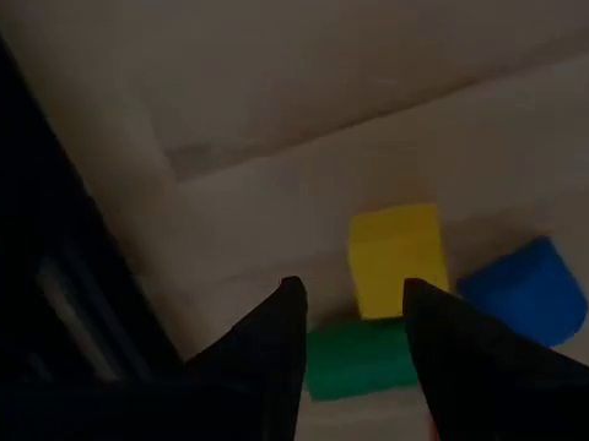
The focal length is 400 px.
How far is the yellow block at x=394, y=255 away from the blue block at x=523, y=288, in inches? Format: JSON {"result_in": 1.8}
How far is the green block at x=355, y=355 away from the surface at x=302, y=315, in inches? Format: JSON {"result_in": 2.6}
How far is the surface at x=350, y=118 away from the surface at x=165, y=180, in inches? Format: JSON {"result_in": 3.2}
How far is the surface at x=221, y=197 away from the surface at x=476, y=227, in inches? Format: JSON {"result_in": 4.1}
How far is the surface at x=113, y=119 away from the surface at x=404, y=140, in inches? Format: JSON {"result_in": 4.5}
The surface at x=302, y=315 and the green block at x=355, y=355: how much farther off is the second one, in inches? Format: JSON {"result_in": 2.2}
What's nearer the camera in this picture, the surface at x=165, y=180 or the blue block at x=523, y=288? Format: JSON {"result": "blue block at x=523, y=288"}
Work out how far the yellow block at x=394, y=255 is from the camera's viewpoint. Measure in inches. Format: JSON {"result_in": 5.0}
